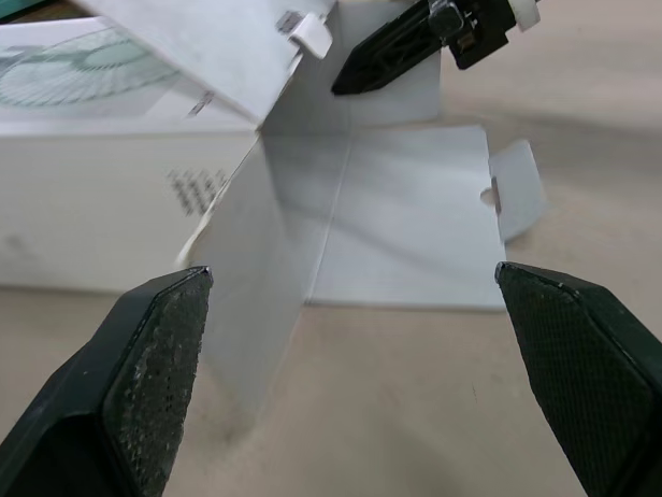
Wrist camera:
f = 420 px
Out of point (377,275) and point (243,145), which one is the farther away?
point (377,275)

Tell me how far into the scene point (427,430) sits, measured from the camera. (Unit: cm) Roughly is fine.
about 13 centimeters

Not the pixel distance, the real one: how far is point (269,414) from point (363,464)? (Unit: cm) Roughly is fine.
about 4 centimeters

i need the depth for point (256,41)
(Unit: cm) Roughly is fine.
about 16 centimeters

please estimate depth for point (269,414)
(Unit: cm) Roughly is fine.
about 14 centimeters

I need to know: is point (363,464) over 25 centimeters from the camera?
no

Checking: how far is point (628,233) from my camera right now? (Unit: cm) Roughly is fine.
about 18 centimeters

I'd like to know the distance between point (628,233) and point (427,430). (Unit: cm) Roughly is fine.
about 13 centimeters

